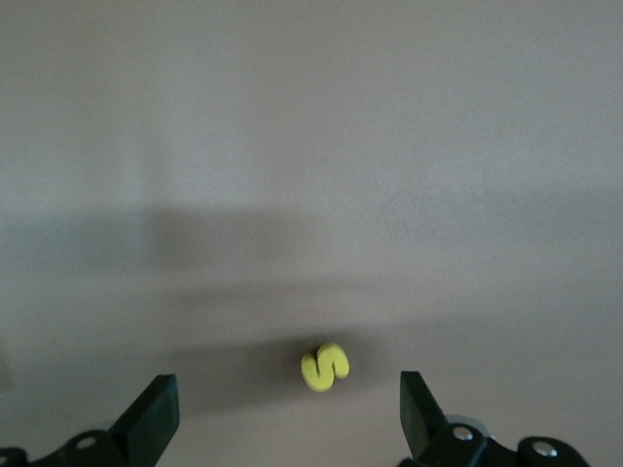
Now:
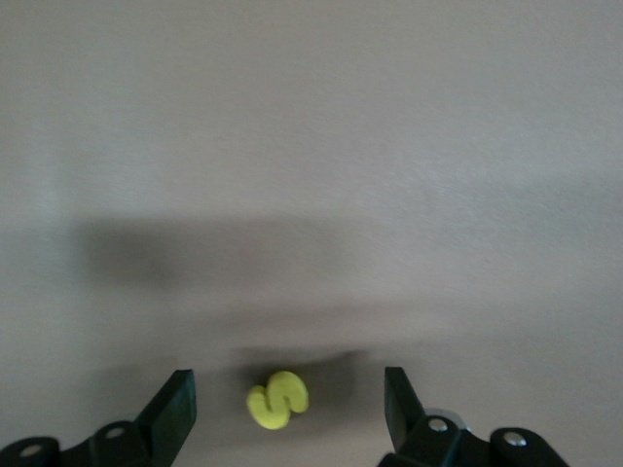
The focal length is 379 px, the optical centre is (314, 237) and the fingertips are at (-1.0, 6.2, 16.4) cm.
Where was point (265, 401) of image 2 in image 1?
[315, 367]
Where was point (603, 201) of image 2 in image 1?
[595, 208]
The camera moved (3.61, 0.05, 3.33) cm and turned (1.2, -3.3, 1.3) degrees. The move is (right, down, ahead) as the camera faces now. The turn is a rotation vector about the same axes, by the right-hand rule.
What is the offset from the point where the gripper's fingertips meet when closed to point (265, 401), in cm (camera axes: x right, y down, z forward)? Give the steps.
Same point in image 1: (315, 367)
Lens distortion: small
With the camera's turn undone = (315, 367) rotated by (-1.2, 3.3, -1.3) degrees = (340, 376)
Shift in x = 340 - 265 = 75 px
Pixels from centre = 340 - 314 = 26 px
Depth = (focal length · move right - pixels from centre · move ahead) / shift = (379 · 3.61 - 26 · 3.33) / 75 = (1368.19 - 86.58) / 75 = 1281.61 / 75 = 17.1 cm
Right of the camera = (x - centre x) · depth / focal length = (265 - 314) · 17.1 / 379 = -2.2 cm
Down from the camera = (y - centre y) · depth / focal length = (401 - 237) · 17.1 / 379 = 7.4 cm
Offset = (right, down, depth) - fingertips = (-2.2, 7.4, 17.1) - (-1.0, 6.2, 16.4) = (-1.2, 1.2, 0.7) cm
Would the fingertips close on that exact spot? maybe
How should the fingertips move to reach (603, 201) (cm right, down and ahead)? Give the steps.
Same point in image 1: (595, 208)
Lens distortion: small, but the parallax is too slight for a reliable depth
Depth by eye ≈ 17.8 cm
Right of the camera = (x - centre x) · depth / focal length = (603 - 314) · 17.8 / 379 = 13.6 cm
Down from the camera = (y - centre y) · depth / focal length = (201 - 237) · 17.8 / 379 = -1.7 cm
Offset = (right, down, depth) - fingertips = (13.6, -1.7, 17.8) - (-1.0, 6.2, 16.4) = (14.6, -7.9, 1.4) cm
Would the fingertips close on that exact spot? no
